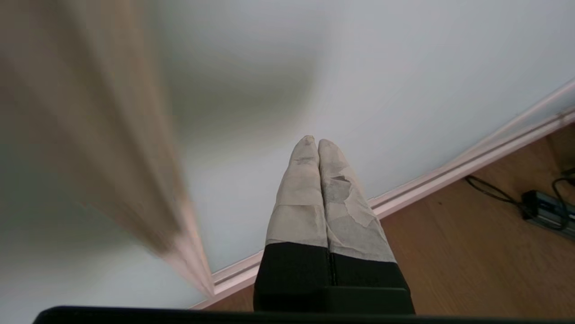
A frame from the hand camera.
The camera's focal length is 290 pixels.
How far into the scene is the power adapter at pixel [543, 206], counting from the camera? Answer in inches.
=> Approximately 34.5 inches.
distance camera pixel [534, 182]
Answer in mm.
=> 975 millimetres or so.
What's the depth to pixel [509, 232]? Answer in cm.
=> I'd say 89.6 centimetres.
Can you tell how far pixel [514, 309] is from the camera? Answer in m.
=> Depth: 0.802 metres.
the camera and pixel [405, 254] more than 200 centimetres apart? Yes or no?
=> No.
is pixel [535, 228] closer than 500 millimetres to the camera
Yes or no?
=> No.
